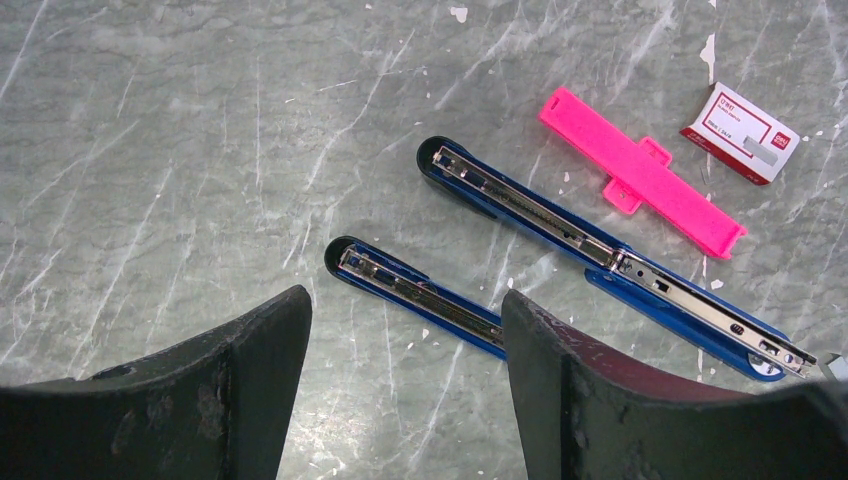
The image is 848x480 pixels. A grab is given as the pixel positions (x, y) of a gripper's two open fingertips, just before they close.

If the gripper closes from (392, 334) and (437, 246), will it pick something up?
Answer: Yes

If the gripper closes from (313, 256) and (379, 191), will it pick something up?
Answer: No

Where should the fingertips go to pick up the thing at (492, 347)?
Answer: [[400, 323], [432, 259]]

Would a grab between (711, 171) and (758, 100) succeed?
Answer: Yes

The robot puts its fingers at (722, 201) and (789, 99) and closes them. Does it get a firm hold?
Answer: Yes

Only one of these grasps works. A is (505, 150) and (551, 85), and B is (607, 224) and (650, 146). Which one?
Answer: B

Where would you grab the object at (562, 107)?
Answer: [[604, 221], [654, 150]]

